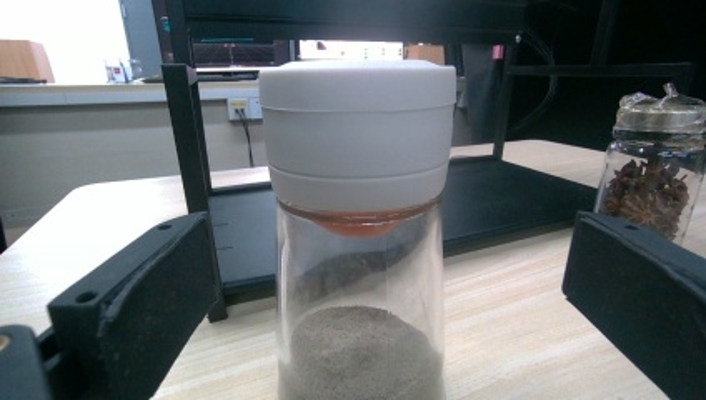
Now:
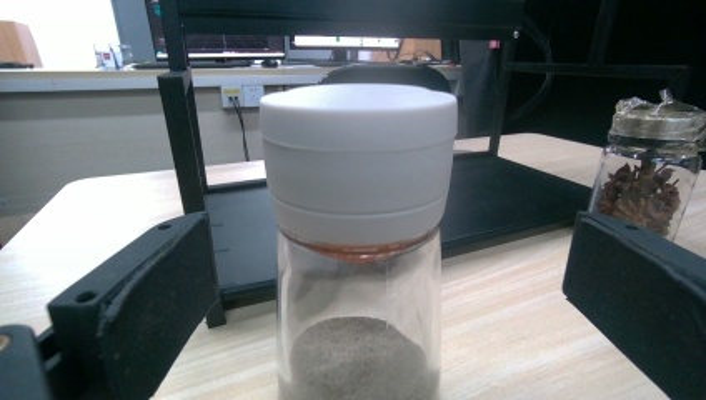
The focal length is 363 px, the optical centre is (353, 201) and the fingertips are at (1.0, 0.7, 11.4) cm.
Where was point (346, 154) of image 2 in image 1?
[344, 115]
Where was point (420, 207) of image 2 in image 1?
[420, 173]
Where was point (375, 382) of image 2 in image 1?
[377, 366]
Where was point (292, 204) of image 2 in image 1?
[290, 171]
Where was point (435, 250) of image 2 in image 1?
[436, 227]
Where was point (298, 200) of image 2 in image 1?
[295, 163]
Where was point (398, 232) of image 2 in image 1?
[399, 198]
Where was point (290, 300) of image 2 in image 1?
[290, 280]
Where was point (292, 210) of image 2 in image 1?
[290, 178]
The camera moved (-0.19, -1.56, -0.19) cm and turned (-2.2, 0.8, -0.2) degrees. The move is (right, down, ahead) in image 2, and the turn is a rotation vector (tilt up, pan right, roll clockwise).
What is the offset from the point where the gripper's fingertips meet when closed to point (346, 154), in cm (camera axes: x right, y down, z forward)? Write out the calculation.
Same point in image 1: (344, 115)
Lens distortion: small
Without the rotation = (344, 115) rotated by (2.2, -0.8, 0.2) degrees = (339, 100)
Parallax in y = 100 − 154 = -54 px
Pixels from centre = 100 − 201 = -101 px
Depth = (focal length × move down − pixels from centre × move ahead) ÷ parallax = (363 × (-1.56) − (-101) × (-0.19)) ÷ (-54) = (-566.28 − 19.19) ÷ (-54) = -585.47 ÷ (-54) = 10.8 cm
Right of the camera = (x − centre x) × depth ÷ focal length = (346 − 353) × 10.8 ÷ 363 = -0.2 cm
Down from the camera = (y − centre y) × depth ÷ focal length = (154 − 201) × 10.8 ÷ 363 = -1.4 cm
From the fingertips = (right, down, depth) − fingertips = (-0.2, -1.4, 10.8) − (1.0, 0.7, 11.4) = (-1.2, -2.1, -0.6) cm
Is that point where the fingertips would close? no
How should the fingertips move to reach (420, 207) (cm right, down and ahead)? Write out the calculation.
Same point in image 1: (420, 173)
Lens distortion: small
Without the rotation = (420, 173) rotated by (2.2, -0.8, 0.2) degrees = (415, 159)
Parallax in y = 159 − 207 = -48 px
Pixels from centre = 159 − 201 = -42 px
Depth = (focal length × move down − pixels from centre × move ahead) ÷ parallax = (363 × (-1.56) − (-42) × (-0.19)) ÷ (-48) = (-566.28 − 7.98) ÷ (-48) = -574.26 ÷ (-48) = 12.0 cm
Right of the camera = (x − centre x) × depth ÷ focal length = (420 − 353) × 12.0 ÷ 363 = 2.2 cm
Down from the camera = (y − centre y) × depth ÷ focal length = (207 − 201) × 12.0 ÷ 363 = 0.2 cm
From the fingertips = (right, down, depth) − fingertips = (2.2, 0.2, 12.0) − (1.0, 0.7, 11.4) = (1.2, -0.5, 0.6) cm
Is that point where the fingertips would close? maybe
